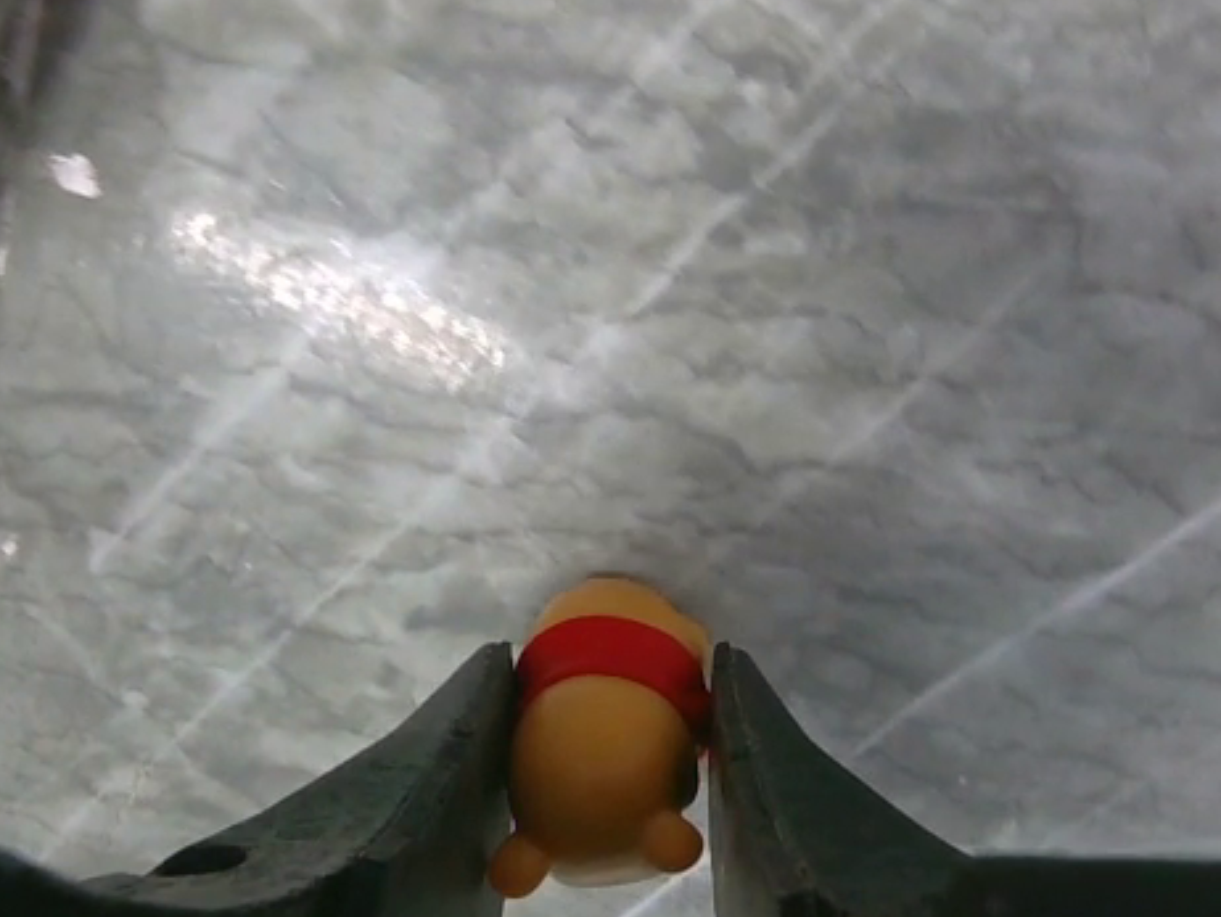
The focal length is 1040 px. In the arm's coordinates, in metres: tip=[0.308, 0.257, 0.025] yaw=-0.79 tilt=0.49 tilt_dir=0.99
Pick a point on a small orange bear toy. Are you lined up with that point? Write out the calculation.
Small orange bear toy: pixel (614, 720)
Where the gripper would land: (611, 672)
Error right in the picture ~ 0.004 m
Error up in the picture ~ 0.007 m (as if seen from straight overhead; perspective puts the point's pixel below the landing spot)
Picture right, in the arm's axes = (cos(yaw), sin(yaw)) = (cos(-0.79), sin(-0.79)) = (0.704, -0.710)
Picture up, in the arm's axes = (-sin(yaw), cos(yaw)) = (0.710, 0.704)
Move = error right * picture right + error up * picture up = 0.004 * (0.704, -0.710) + 0.007 * (0.710, 0.704) = (0.008, 0.002) m
Goal = tip + move = (0.308, 0.257) + (0.008, 0.002) = (0.316, 0.259) m
Distance to move = sqrt(0.008**2 + 0.002**2) = 0.008 m
Lined up (within 0.02 m)? 0.008 < 0.02, so yes
